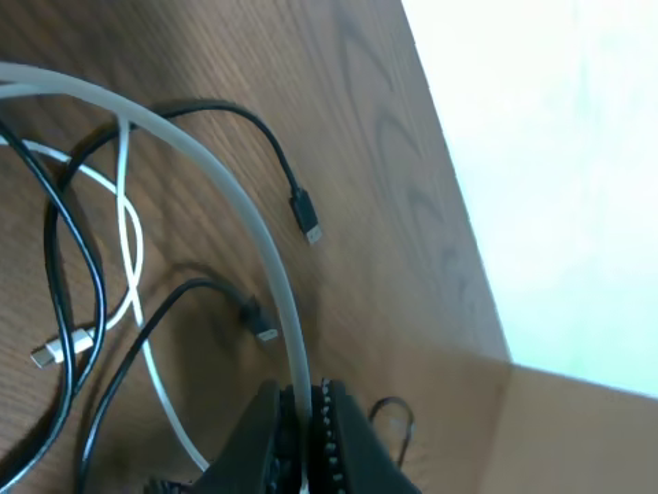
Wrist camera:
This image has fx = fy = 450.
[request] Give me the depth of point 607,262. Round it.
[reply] About 60 cm
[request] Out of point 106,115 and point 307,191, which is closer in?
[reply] Point 106,115
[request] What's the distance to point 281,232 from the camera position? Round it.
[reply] About 32 cm
